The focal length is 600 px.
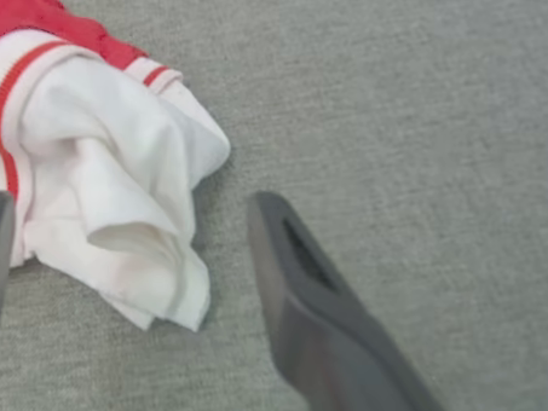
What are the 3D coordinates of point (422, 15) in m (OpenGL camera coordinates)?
(0.050, 0.066, -0.218)

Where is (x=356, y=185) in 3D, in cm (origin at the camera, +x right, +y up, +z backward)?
(2.3, 0.6, -18.4)

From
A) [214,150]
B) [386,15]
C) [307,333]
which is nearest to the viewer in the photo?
[307,333]

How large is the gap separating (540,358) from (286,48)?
117mm

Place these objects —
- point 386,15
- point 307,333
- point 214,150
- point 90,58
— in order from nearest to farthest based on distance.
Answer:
point 307,333 → point 90,58 → point 214,150 → point 386,15

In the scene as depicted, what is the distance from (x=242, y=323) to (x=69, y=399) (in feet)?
0.17

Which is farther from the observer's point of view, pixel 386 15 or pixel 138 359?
pixel 386 15

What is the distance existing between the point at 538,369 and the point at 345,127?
82 mm

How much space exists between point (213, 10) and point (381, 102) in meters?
0.07

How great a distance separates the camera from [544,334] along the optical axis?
16.7cm

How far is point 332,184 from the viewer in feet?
0.60

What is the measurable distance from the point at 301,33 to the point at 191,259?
98 mm

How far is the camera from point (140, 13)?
213 mm

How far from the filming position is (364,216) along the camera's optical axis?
7.08 inches

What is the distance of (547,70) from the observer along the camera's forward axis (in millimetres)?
207

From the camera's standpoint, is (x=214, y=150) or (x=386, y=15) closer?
(x=214, y=150)

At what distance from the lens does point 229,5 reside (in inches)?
8.53

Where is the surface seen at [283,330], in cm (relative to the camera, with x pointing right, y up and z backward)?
(0.1, -1.8, -8.9)

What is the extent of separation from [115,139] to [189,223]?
3.0 centimetres

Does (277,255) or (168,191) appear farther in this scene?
(168,191)

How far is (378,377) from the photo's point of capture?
0.252ft

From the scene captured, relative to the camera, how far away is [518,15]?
8.62 inches

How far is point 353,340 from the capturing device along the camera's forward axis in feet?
0.26
